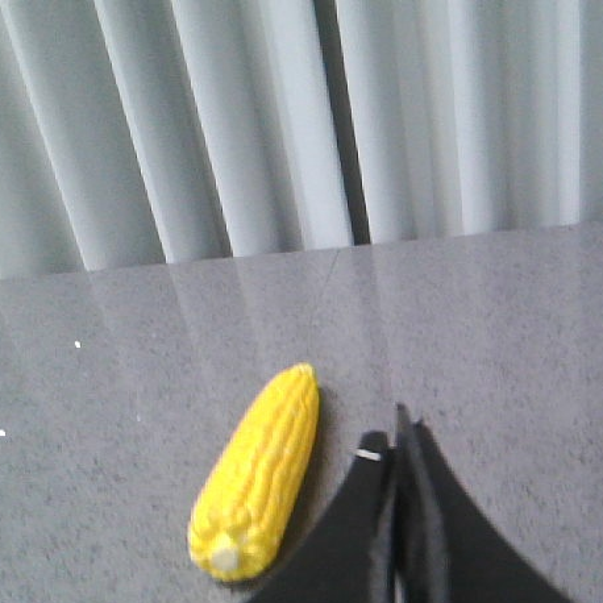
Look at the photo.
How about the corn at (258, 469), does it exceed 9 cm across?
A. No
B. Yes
A. No

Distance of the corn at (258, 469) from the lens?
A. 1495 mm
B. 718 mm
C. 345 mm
C. 345 mm

